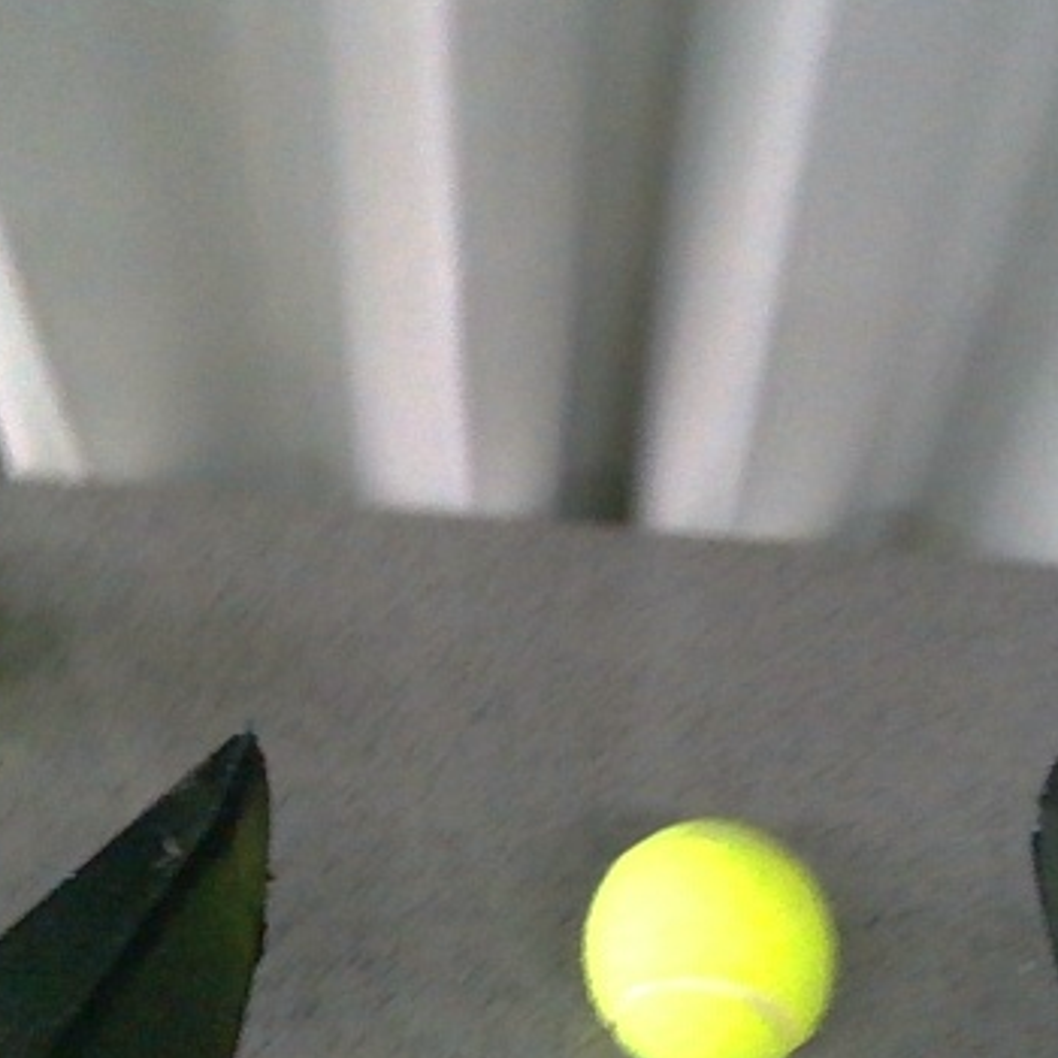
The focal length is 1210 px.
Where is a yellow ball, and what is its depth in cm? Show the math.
Position in the image: (714, 953)
Endpoints: (581, 952), (838, 952)
Size in pixels = 838 - 581 = 257 px
Real size ≈ 6.9 cm
Depth = focal length * real size / size in pixels = 1210 * 6.9 / 257 = 32.5 cm
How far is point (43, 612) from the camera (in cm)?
46.1
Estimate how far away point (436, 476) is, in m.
0.506
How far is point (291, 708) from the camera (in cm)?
43.0
